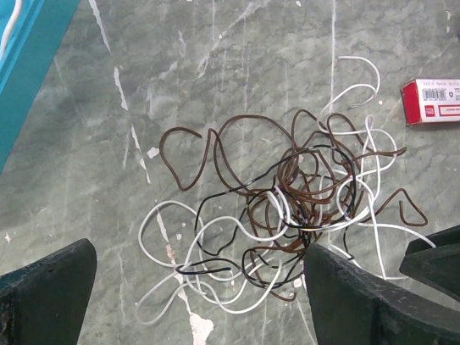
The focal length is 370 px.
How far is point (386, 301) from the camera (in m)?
0.085
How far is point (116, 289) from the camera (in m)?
0.236
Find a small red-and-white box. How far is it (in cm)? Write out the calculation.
Pixel: (440, 99)
Opposite edges: (439, 79), (442, 122)
Size in the image = √((442 − 439)² + (122 − 79)²) = 43 px
Physical size ≈ 3.7 cm
Distance from the camera = focal length × physical size ÷ size in the image = 370 × 3.7 ÷ 43 = 31.8 cm
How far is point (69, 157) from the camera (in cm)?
23.6
